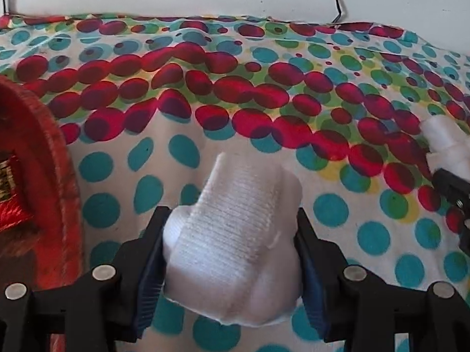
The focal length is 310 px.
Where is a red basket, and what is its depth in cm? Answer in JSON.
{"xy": [61, 146], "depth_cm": 15.6}
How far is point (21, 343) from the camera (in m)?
0.044
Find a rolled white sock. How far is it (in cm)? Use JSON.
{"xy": [234, 236], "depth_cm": 8.6}
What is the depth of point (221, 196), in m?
0.095
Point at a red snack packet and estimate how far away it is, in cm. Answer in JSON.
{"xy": [4, 191], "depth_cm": 15.0}
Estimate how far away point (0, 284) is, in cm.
12.9
